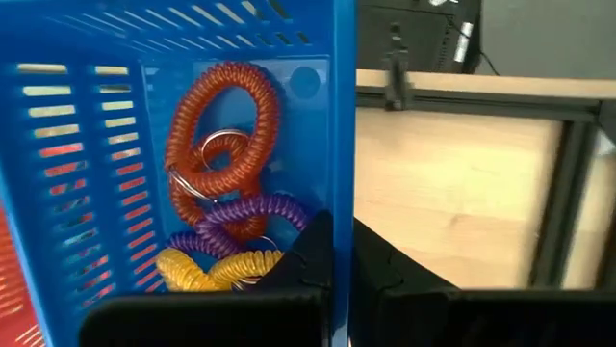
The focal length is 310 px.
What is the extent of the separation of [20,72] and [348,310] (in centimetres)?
16.6

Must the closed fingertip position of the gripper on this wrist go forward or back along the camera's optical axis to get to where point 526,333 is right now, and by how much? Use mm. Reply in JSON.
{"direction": "back", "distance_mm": 75}

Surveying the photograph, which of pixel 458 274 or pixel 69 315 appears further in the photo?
pixel 458 274

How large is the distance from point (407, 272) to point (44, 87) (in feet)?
0.57

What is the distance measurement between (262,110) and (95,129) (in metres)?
0.09

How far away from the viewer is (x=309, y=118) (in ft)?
0.53

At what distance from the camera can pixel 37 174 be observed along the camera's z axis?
14.0cm

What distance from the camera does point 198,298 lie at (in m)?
0.03

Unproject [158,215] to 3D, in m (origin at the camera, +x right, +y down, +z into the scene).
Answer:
(-0.096, 0.028, 0.201)

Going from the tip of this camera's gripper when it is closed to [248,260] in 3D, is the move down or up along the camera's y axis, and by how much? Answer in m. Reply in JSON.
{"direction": "down", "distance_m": 0.022}

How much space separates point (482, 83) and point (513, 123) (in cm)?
5.1

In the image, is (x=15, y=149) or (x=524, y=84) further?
(x=524, y=84)

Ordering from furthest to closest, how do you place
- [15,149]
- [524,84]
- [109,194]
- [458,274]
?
1. [458,274]
2. [524,84]
3. [109,194]
4. [15,149]

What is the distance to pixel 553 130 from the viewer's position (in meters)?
0.29

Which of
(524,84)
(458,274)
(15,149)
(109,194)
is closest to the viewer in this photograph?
(15,149)

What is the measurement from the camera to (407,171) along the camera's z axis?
330 millimetres

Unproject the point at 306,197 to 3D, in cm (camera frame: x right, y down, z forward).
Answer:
(0.0, 1.4, 16.8)

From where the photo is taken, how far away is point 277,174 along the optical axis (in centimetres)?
17.0

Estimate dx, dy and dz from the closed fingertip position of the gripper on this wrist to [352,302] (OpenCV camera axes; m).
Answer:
(0.001, 0.015, -0.028)

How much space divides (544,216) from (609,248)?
6.3 centimetres

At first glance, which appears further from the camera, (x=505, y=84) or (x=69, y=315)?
(x=505, y=84)

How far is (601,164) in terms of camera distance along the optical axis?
0.29 meters

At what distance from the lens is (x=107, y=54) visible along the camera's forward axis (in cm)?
16.6

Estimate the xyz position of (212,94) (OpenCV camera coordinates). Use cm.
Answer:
(-4.9, -4.0, 16.2)

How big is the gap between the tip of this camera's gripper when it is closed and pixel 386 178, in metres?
0.24

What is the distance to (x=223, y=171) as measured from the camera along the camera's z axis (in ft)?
0.52

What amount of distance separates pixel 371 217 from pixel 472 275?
12.2cm
